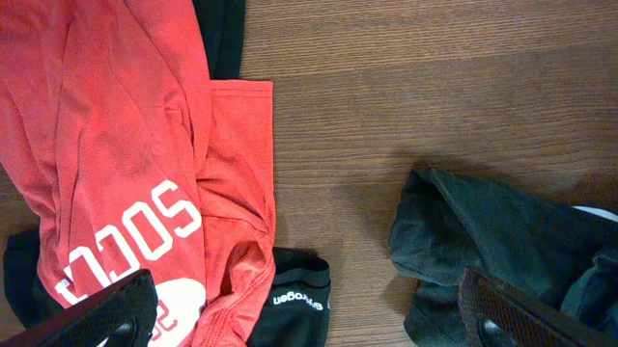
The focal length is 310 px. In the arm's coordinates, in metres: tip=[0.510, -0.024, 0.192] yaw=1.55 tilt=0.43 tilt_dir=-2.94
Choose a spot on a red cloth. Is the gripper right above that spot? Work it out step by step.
Red cloth: pixel (136, 141)
Going straight down, the gripper lands at: (330, 203)
Offset right in the picture ≈ -0.168 m
Offset up in the picture ≈ 0.056 m
Picture right, in the arm's axes = (cos(yaw), sin(yaw)) = (cos(1.55), sin(1.55)) = (0.021, 1.000)
Picture up, in the arm's axes = (-sin(yaw), cos(yaw)) = (-1.000, 0.021)
Move = offset right · picture right + offset up · picture up = -0.168 · (0.021, 1.000) + 0.056 · (-1.000, 0.021) = (-0.060, -0.167) m
Goal = tip + move = (0.510, -0.024) + (-0.060, -0.167) = (0.450, -0.191) m
Length of the move = √((-0.060)² + (-0.167)²) = 0.177 m
Lined up (within 0.02 m)? 0.177 ≥ 0.02, so no
